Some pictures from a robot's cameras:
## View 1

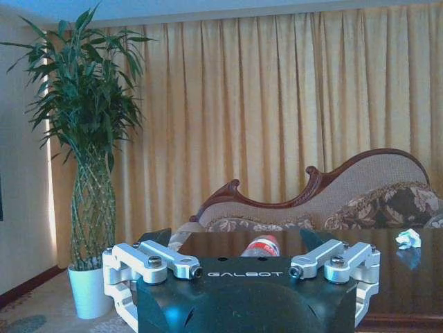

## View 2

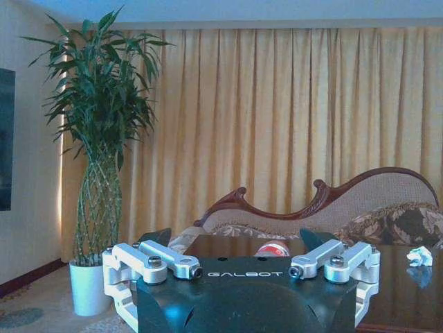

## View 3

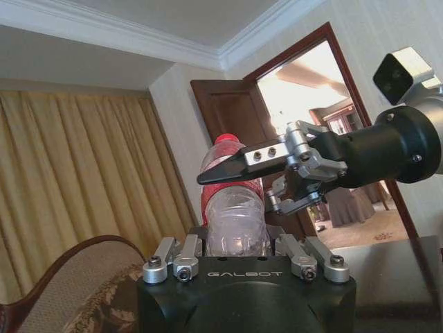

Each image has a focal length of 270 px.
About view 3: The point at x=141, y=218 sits 2.55 meters from the camera.
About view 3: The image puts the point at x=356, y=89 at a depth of 2.19 meters.
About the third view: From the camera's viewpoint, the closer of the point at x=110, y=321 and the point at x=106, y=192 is the point at x=110, y=321.
